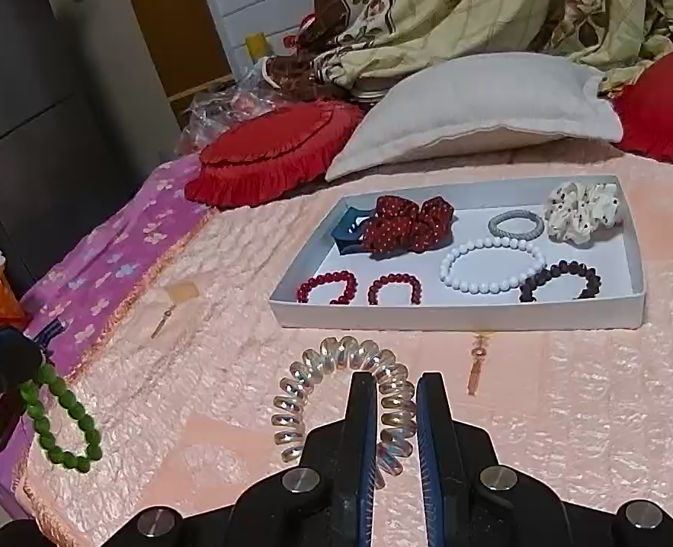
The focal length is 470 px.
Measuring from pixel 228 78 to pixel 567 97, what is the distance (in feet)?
4.140

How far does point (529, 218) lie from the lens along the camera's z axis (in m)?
0.468

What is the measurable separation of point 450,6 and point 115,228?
3.022 ft

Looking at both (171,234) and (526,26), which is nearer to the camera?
(171,234)

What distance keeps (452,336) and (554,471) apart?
0.151 m

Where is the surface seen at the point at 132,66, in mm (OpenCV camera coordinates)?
(-830, -812, 1623)

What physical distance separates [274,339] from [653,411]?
334 mm

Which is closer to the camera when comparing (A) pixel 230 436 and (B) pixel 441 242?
(A) pixel 230 436

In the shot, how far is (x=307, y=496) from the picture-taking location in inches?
2.93

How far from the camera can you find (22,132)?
49.24 inches

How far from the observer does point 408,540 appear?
0.245 m

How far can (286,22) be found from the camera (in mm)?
1315

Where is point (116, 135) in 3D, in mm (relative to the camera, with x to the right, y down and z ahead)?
(-983, -601, 1860)

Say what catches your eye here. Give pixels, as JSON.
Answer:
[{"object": "clear coil hair tie", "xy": [306, 391]}]

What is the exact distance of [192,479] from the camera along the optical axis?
33.3cm

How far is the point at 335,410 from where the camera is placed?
0.457 ft

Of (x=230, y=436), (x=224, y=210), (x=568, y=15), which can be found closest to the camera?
(x=230, y=436)

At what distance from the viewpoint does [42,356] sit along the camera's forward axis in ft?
0.564
